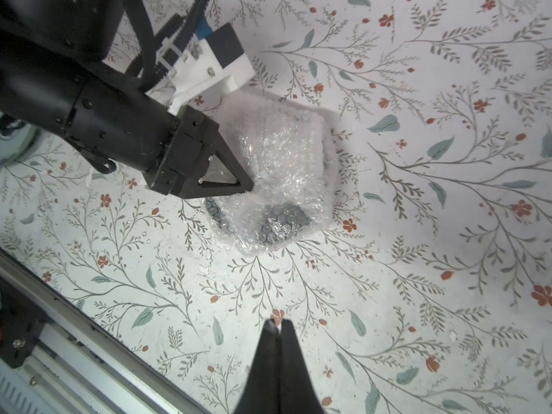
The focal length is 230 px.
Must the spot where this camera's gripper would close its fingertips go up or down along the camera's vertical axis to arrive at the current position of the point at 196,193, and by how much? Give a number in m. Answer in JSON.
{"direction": "up", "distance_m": 0.061}

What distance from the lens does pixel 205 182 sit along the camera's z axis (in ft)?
0.736

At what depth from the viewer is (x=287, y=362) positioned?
72 mm

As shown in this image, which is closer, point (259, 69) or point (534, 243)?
point (534, 243)

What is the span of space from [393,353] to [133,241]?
0.331m

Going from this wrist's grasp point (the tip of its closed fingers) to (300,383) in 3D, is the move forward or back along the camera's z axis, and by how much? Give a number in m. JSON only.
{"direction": "back", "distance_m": 0.032}

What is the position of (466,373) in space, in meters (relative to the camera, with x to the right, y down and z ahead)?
(0.179, 0.145, 0.217)

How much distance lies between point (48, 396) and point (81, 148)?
0.331m

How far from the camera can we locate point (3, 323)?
1.036 ft

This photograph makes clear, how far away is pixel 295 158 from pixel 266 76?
0.425 ft

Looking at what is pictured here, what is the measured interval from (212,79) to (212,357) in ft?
0.901

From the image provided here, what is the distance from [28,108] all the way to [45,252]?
0.947ft

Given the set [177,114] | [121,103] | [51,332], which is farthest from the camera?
[51,332]

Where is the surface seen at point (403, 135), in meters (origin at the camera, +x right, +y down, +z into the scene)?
(0.143, -0.075, 0.256)

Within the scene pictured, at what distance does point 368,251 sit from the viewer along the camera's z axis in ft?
0.814

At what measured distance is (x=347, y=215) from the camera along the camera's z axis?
0.257 metres

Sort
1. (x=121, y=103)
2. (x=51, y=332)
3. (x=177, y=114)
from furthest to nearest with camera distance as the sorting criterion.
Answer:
(x=51, y=332)
(x=177, y=114)
(x=121, y=103)

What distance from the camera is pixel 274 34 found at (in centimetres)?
30.7

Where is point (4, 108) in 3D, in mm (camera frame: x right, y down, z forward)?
(-168, -57, 144)

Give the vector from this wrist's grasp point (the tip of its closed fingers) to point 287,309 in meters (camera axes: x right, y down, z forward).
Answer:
(0.011, 0.056, 0.162)

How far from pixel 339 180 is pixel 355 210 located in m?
0.037

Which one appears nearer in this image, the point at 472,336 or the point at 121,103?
the point at 121,103

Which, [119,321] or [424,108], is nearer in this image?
[424,108]

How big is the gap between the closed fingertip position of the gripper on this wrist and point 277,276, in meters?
0.171

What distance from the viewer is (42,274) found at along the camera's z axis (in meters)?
0.335

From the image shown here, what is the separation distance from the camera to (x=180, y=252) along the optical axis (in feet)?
0.966

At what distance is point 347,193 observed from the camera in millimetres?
260
